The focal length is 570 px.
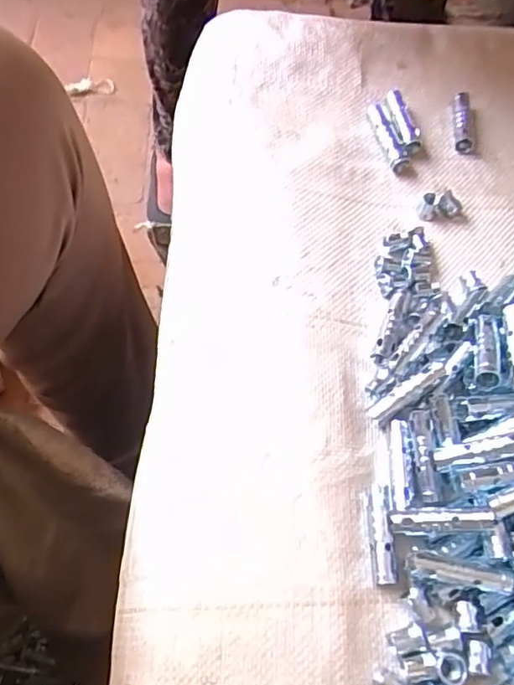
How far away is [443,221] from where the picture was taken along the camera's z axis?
12.75 inches

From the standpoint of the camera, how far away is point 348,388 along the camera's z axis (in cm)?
27.1

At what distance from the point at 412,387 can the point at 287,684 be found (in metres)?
0.14

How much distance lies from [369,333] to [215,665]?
16.5 cm

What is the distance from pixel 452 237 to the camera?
321 mm

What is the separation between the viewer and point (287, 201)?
30.5cm

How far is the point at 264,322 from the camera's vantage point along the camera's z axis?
0.921 feet

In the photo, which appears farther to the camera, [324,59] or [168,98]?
[168,98]

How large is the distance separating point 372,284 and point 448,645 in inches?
6.73

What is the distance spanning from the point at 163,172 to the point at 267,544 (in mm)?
742

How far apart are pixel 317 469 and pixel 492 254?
0.533 ft

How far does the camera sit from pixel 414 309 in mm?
290

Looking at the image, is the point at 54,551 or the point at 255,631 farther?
the point at 54,551

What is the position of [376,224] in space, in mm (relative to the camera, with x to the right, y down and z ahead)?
(67, -66, 318)

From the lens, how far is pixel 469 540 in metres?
0.24

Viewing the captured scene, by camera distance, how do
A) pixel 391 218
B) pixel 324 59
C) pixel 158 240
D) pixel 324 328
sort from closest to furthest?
pixel 324 328, pixel 391 218, pixel 324 59, pixel 158 240

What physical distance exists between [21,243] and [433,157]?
262 millimetres

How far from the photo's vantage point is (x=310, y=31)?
362mm

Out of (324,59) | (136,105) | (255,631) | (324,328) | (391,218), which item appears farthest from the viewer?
(136,105)

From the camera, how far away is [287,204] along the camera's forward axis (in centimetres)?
30.4

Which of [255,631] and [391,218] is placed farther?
[391,218]

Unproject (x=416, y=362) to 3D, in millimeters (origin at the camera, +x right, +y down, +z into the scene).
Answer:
(75, 9, 267)

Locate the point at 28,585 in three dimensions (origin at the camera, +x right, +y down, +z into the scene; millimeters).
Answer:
(-189, 201, 461)
